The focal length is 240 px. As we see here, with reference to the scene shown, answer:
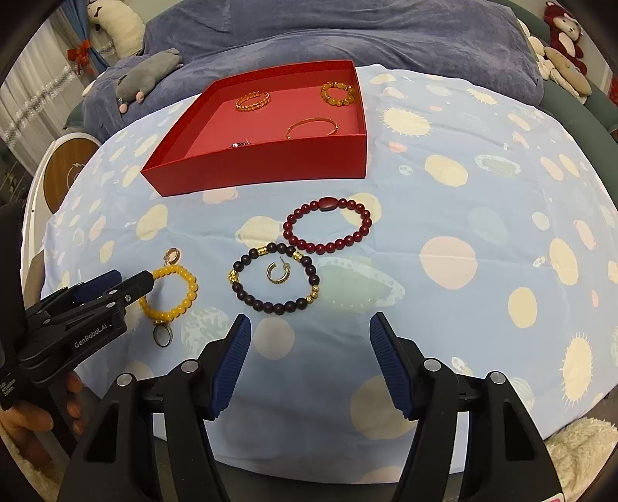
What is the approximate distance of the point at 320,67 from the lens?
0.288 m

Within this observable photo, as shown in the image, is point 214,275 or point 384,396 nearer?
point 384,396

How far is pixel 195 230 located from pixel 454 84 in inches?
19.44

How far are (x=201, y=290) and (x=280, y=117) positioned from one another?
24.8 centimetres

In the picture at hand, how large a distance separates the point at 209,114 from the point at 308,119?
184 mm

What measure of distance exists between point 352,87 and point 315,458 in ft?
1.418

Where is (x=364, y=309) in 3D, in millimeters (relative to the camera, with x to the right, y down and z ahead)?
(37, 33, 157)

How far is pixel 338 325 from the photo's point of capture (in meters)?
0.155

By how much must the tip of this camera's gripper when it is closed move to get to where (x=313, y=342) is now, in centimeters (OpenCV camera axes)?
(0.1, 1.8, 2.3)

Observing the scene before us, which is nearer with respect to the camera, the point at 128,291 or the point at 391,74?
the point at 128,291

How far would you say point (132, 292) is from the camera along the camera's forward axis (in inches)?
5.75

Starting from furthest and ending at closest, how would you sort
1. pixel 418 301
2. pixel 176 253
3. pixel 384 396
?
pixel 176 253
pixel 418 301
pixel 384 396

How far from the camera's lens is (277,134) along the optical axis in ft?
0.868

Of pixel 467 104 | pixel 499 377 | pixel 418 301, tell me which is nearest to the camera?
pixel 499 377

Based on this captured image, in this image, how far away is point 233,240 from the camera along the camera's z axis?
0.656ft

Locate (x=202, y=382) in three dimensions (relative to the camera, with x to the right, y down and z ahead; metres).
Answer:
(-0.037, 0.043, 0.069)

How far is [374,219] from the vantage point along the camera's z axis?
0.616ft

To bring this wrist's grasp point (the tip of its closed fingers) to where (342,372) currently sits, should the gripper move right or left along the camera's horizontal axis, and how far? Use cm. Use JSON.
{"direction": "right", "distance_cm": 1.9}

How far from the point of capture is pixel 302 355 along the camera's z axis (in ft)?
0.491

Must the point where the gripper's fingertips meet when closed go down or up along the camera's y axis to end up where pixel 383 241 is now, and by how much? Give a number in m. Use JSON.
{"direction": "up", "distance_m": 0.050}

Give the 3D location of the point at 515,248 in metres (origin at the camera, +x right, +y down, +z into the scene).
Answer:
(0.181, -0.010, 0.154)

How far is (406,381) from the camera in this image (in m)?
0.070

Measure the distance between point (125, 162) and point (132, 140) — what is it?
113 millimetres

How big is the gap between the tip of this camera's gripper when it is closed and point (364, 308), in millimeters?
46

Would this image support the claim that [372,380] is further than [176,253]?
No

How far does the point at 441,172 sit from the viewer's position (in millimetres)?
201

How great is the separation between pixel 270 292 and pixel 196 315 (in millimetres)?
65
